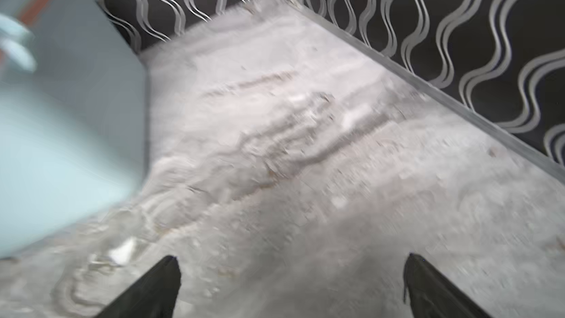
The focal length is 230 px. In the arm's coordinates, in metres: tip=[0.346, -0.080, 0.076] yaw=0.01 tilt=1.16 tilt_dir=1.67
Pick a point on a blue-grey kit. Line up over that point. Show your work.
Blue-grey kit: at (49, 134)
Going straight down, the gripper lands at: (315, 295)
Offset right in the image ≈ -0.161 m
Offset up in the image ≈ 0.074 m
Image right, in the arm's axes = (cos(yaw), sin(yaw)) = (cos(0.01), sin(0.01)) = (1.000, 0.010)
Image up, in the arm's axes = (-sin(yaw), cos(yaw)) = (-0.010, 1.000)
Move = offset right × image right + offset up × image up = -0.161 × (1.000, 0.010) + 0.074 × (-0.010, 1.000) = (-0.162, 0.072) m
Goal = tip + move = (0.346, -0.080) + (-0.162, 0.072) = (0.184, -0.008) m
Distance to move = √((-0.162)² + 0.072²) = 0.177 m
Already lined up (within 0.02 m)? 0.177 ≥ 0.02, so no
